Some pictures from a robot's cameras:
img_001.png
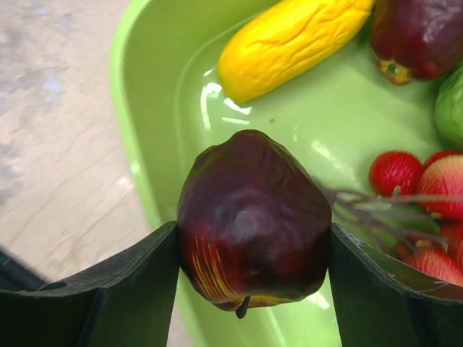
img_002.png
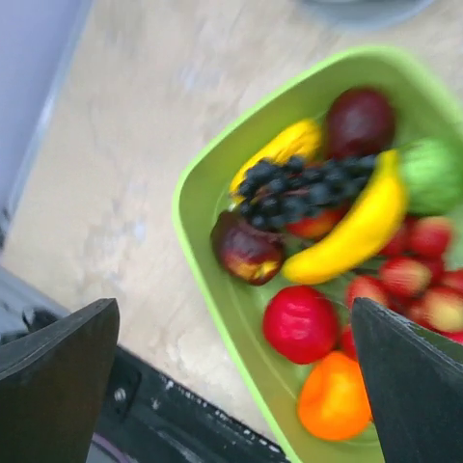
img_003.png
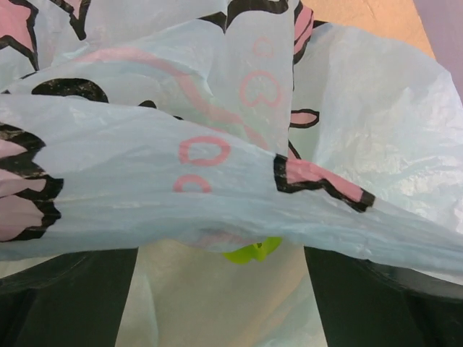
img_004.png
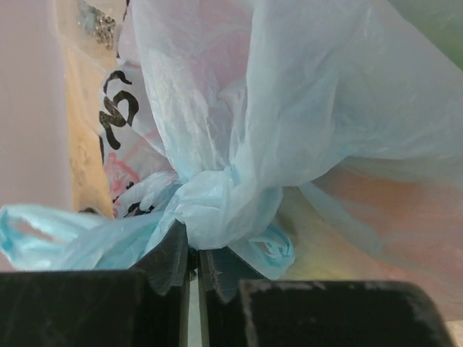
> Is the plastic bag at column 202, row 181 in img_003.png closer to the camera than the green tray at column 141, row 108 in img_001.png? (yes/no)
yes
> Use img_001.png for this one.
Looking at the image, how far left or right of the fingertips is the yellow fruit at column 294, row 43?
right: 2.5 cm
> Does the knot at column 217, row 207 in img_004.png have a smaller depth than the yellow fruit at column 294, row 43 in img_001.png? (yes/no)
yes
